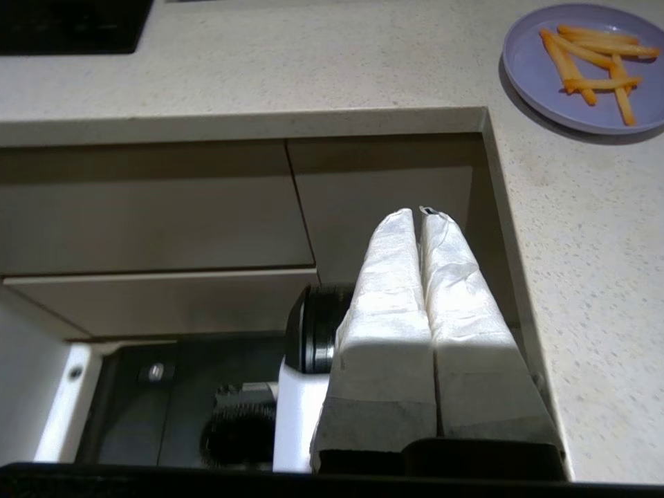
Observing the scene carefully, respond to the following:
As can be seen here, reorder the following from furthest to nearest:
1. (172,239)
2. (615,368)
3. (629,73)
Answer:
(172,239), (629,73), (615,368)

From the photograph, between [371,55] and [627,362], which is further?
[371,55]

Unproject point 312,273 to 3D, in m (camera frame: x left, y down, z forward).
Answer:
(0.033, 0.043, 0.776)

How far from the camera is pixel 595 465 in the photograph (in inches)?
11.33

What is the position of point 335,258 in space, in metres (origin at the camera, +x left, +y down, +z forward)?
(-0.007, 0.016, 0.735)

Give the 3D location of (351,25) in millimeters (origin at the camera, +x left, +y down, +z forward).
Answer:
(-23, -269, 537)

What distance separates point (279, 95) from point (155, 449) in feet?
1.158

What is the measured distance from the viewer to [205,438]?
13.58 inches

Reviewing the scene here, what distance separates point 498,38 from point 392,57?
0.422 feet

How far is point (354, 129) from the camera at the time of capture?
0.479 m

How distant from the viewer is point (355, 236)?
0.674 metres

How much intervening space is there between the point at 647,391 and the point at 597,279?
0.094m

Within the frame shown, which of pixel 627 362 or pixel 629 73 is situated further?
pixel 629 73

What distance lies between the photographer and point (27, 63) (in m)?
0.541

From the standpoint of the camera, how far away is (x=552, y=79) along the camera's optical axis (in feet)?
1.526

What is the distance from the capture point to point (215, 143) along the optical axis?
0.511 meters

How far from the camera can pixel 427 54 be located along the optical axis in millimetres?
501

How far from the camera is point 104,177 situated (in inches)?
22.11

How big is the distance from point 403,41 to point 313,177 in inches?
7.53

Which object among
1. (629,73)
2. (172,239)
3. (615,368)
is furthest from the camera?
(172,239)

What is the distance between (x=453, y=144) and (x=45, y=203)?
0.522m

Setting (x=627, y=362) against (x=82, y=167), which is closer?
(x=627, y=362)

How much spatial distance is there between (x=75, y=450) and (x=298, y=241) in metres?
0.404
